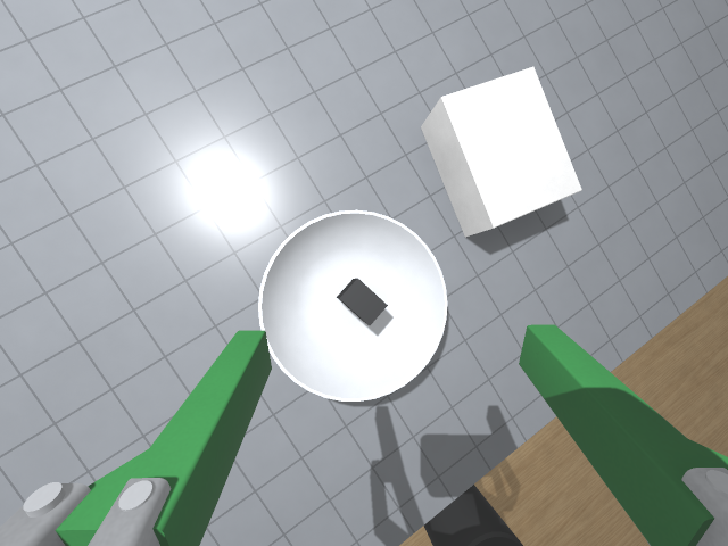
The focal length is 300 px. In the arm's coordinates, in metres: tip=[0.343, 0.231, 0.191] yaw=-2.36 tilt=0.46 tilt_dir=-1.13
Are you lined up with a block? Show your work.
Block: at (362, 300)
Where the gripper would land: (339, 305)
Gap right in the image ~ 0.018 m
Gap up in the image ~ 0.006 m
Image right, in the arm's axes = (cos(yaw), sin(yaw)) = (cos(-2.36), sin(-2.36)) = (-0.710, -0.704)
Image up, in the arm's axes = (-sin(yaw), cos(yaw)) = (0.704, -0.710)
Move = gap right * image right + gap up * image up = 0.018 * (-0.710, -0.704) + 0.006 * (0.704, -0.710) = (-0.009, -0.017) m
New position = tip + move = (0.343, 0.231) + (-0.009, -0.017) = (0.334, 0.214) m
Distance to move = sqrt((-0.009)**2 + (-0.017)**2) = 0.019 m
Lined up (within 0.02 m)? 0.019 < 0.02, so yes
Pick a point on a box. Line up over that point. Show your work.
Box: at (498, 151)
Where the gripper would land: (339, 305)
Gap right in the image ~ 0.156 m
Gap up in the image ~ 0.151 m
Image right, in the arm's axes = (cos(yaw), sin(yaw)) = (cos(-2.36), sin(-2.36)) = (-0.710, -0.704)
Image up, in the arm's axes = (-sin(yaw), cos(yaw)) = (0.704, -0.710)
Move = gap right * image right + gap up * image up = 0.156 * (-0.710, -0.704) + 0.151 * (0.704, -0.710) = (-0.004, -0.217) m
New position = tip + move = (0.343, 0.231) + (-0.004, -0.217) = (0.339, 0.014) m
Distance to move = sqrt((-0.004)**2 + (-0.217)**2) = 0.217 m
Lined up before the move (within 0.02 m)? 0.217 >= 0.02, so no
